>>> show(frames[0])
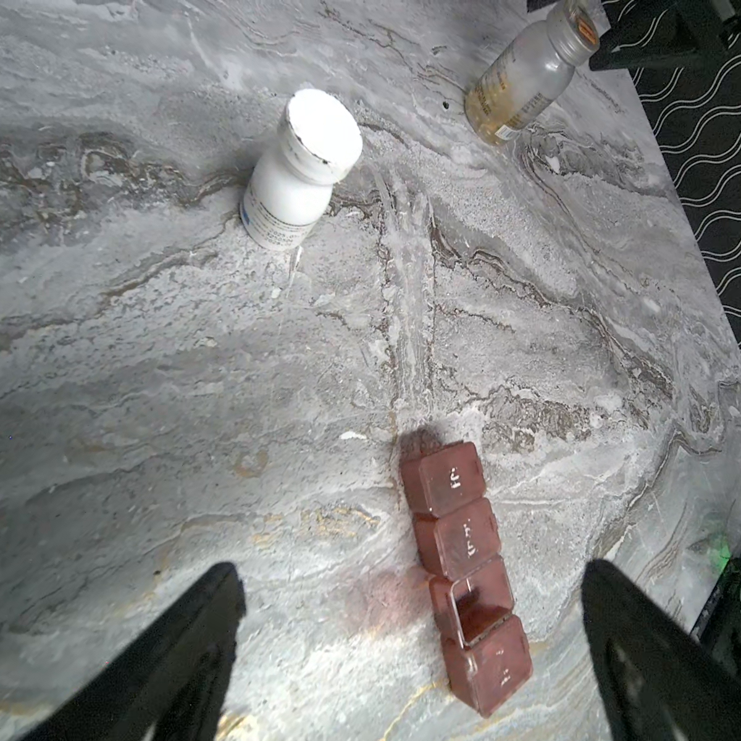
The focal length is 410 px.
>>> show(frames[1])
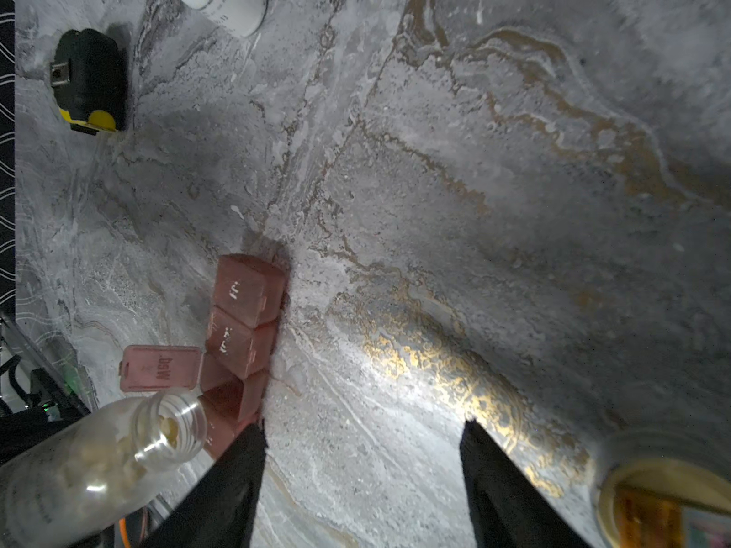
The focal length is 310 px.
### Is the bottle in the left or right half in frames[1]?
left

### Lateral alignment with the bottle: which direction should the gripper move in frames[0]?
right

